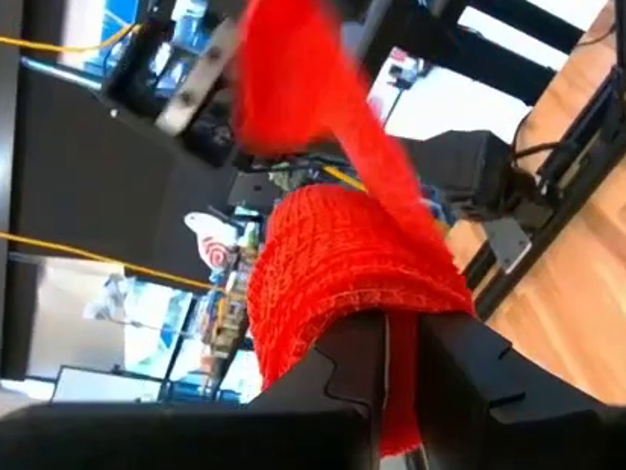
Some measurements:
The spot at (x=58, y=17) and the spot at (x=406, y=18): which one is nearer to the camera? The spot at (x=406, y=18)
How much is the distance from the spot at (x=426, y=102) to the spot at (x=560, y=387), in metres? 3.14m
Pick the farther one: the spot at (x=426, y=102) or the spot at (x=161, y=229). The spot at (x=161, y=229)
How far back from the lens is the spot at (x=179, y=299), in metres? 4.25m
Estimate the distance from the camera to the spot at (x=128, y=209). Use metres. 3.62m
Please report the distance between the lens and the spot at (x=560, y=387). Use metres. 0.06m
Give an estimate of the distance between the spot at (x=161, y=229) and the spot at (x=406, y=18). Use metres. 3.18m
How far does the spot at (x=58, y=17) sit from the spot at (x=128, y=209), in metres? 1.30m
